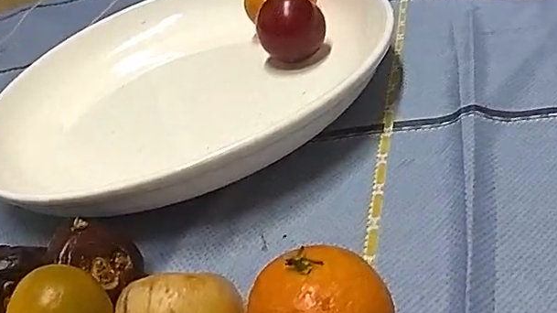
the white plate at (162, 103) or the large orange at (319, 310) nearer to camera The large orange
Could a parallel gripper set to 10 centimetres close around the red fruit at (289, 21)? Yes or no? Yes
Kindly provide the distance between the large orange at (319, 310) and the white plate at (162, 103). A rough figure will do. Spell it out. Twenty-two centimetres
